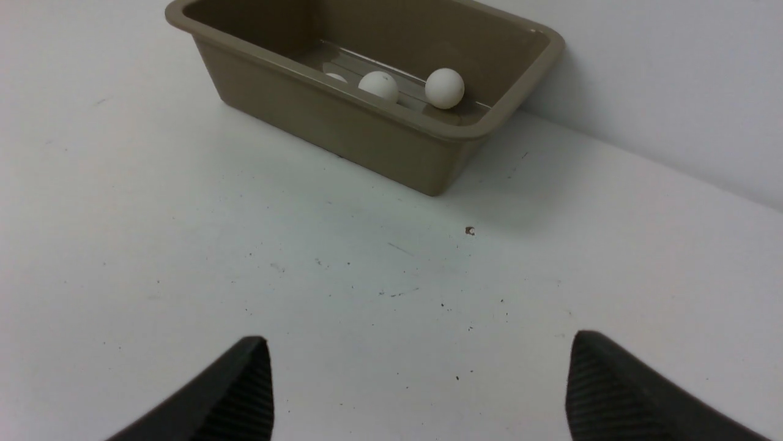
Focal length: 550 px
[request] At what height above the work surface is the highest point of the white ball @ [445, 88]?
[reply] 4.0 cm
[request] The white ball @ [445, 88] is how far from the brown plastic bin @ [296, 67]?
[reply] 17.7 cm
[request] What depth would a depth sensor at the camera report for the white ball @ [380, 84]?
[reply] 53.1 cm
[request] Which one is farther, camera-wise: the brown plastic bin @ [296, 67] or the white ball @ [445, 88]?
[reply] The white ball
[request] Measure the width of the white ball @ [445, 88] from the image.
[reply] 3.9 cm
